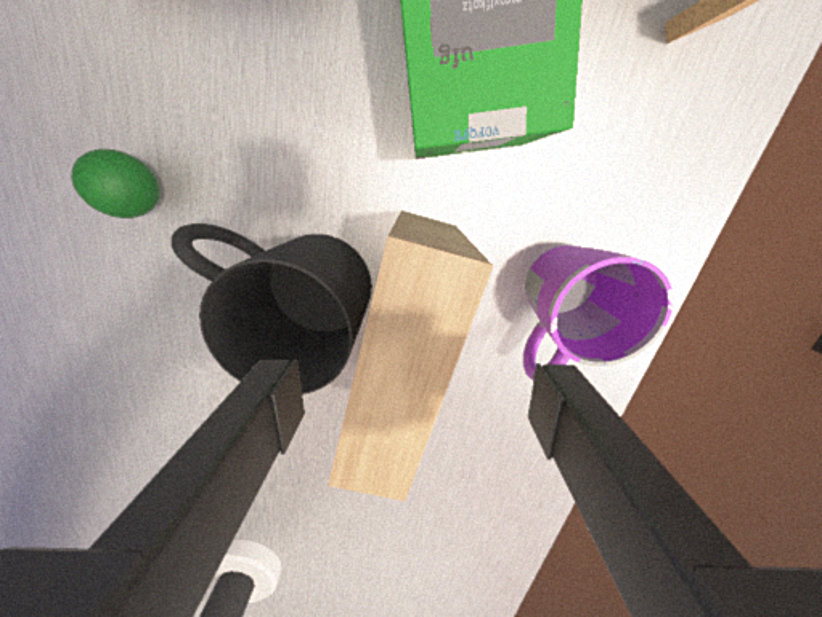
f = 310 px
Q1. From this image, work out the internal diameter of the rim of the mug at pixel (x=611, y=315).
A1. 0.06m.

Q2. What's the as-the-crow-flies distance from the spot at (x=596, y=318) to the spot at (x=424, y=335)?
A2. 0.17m.

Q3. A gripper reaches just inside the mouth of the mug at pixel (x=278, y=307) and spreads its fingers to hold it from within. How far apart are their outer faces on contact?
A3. 0.08m.

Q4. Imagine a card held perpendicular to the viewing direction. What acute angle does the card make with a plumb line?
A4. 68 deg.

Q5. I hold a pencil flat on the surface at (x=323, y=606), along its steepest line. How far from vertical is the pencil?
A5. 90 deg.

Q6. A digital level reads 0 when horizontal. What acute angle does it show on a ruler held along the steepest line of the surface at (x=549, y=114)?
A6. 0 deg.

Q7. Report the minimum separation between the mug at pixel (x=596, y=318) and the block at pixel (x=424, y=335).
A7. 0.06m.

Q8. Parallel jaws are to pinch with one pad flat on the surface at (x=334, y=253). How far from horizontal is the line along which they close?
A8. 1 deg.

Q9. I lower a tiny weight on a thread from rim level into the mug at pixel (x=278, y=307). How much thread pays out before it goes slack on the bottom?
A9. 0.08m.

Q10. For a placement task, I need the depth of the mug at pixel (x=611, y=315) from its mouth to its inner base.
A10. 0.07m.

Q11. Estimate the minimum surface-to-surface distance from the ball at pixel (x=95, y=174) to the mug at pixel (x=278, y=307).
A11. 0.04m.

